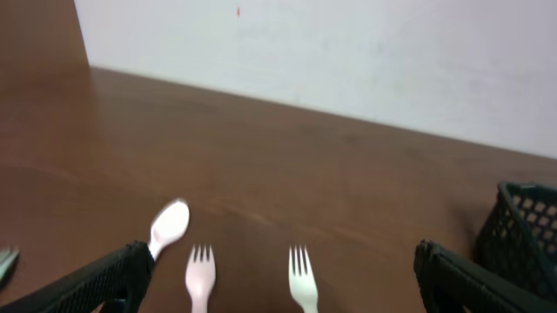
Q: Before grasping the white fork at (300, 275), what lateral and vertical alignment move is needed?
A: right by 2.0 centimetres and down by 15.0 centimetres
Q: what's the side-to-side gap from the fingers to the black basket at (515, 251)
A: right by 21.4 centimetres
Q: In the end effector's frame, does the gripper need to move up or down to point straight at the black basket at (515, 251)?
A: down
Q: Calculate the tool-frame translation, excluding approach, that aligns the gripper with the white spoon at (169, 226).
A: left by 11.6 centimetres and down by 12.2 centimetres
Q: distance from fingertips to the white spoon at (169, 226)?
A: 23.4 centimetres
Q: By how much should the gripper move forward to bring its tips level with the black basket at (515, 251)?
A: 12.0 centimetres
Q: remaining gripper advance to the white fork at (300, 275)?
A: 12.3 centimetres
